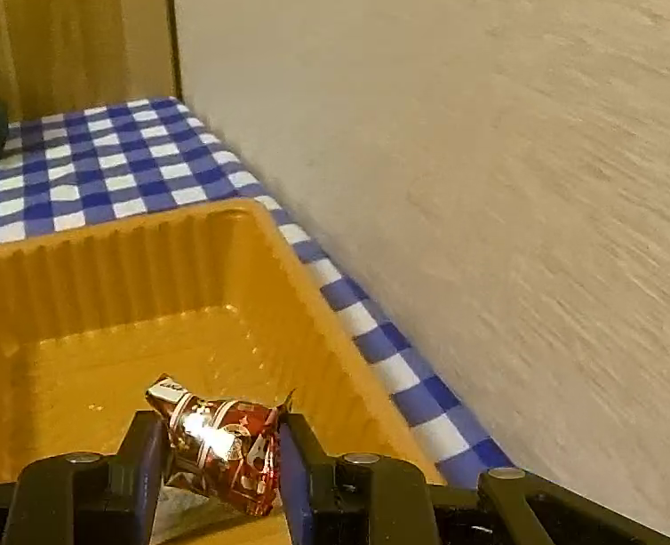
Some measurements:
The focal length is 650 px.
So how far is the spot at column 207, row 233 from the spot at column 474, row 34? [inches] Leave out the unit.
Answer:
8.8
Is distance camera to the spot at column 235, row 484 smaller than 2.7 inches? Yes or no?
Answer:
no
Depth to the spot at column 42, row 314, please. [inches] Leave out the unit.
Answer:
16.1
How far do you reckon the spot at column 42, row 314 is from the spot at column 481, row 46? [inches] Leave out the unit.
Answer:
12.5
Assess if the spot at column 207, row 233 is at a larger distance from the camera than the spot at column 117, row 516. Yes or no?
Answer:
yes
Of the spot at column 481, row 46 and the spot at column 143, row 87, which sits deeper in the scene?
Answer:
spot at column 143, row 87
Any idea how far the spot at column 143, row 87 is from the spot at column 117, row 516? [inches] Leave out the unit.
Answer:
31.5
how far away is the spot at column 474, row 34 from the camera in this shot
[inches] Leave out the unit.
Answer:
11.7
